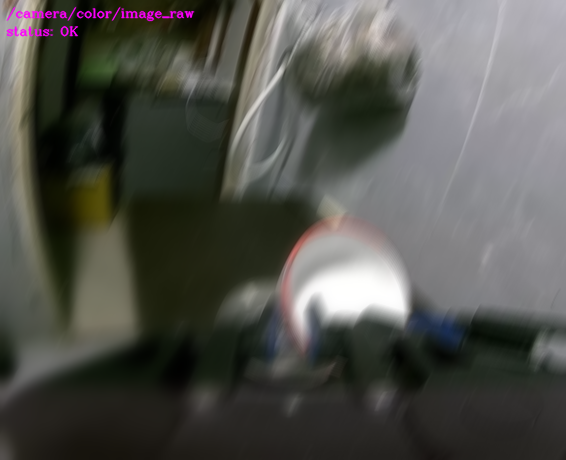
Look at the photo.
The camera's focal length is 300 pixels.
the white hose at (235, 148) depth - 31.0 in
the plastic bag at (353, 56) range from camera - 18.4 in
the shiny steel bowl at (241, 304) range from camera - 15.1 in
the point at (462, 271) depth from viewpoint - 17.5 in
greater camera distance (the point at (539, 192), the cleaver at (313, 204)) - the cleaver at (313, 204)
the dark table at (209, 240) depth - 21.1 in
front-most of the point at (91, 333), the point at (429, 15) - the point at (429, 15)
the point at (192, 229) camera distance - 21.9 in
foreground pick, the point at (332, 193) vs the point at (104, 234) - the point at (332, 193)
